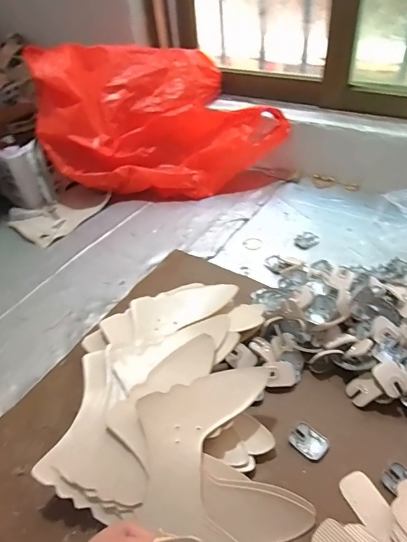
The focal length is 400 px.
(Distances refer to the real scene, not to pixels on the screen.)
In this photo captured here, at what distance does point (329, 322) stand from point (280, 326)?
0.062m

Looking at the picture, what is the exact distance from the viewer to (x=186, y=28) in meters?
0.929

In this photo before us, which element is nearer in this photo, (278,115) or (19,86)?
(278,115)

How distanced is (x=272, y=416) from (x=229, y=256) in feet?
0.991

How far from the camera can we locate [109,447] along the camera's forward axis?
0.391m

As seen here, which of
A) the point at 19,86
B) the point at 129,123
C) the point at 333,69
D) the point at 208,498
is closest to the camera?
the point at 208,498

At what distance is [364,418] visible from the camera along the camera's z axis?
1.424 ft

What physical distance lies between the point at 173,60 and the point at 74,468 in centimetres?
81.0

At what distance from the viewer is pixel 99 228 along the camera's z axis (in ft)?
2.544

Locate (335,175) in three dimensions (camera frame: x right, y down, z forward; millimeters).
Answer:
(272, -195, 826)

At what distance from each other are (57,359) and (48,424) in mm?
98

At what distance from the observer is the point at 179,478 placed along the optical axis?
0.371 meters

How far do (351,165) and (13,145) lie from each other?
0.661m

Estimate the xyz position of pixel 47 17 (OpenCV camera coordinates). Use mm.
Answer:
(-373, -604, 1003)

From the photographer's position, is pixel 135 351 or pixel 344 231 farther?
pixel 344 231

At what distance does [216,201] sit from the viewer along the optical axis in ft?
2.668

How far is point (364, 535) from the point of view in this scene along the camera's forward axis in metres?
0.342

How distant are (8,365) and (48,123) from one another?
45.9 cm

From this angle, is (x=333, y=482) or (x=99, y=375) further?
(x=99, y=375)

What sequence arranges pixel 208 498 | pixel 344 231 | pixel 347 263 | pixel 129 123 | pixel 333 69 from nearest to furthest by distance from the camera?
1. pixel 208 498
2. pixel 347 263
3. pixel 344 231
4. pixel 333 69
5. pixel 129 123

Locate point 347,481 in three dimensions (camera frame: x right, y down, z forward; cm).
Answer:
(14.6, 21.3, 38.5)

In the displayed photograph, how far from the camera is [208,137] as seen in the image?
86.5cm

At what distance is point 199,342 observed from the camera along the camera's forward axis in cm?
45.0
